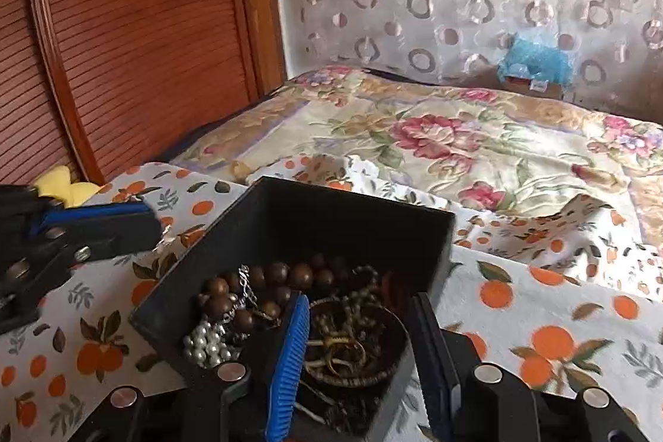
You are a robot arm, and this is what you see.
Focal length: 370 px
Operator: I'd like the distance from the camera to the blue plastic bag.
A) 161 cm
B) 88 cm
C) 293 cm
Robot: A
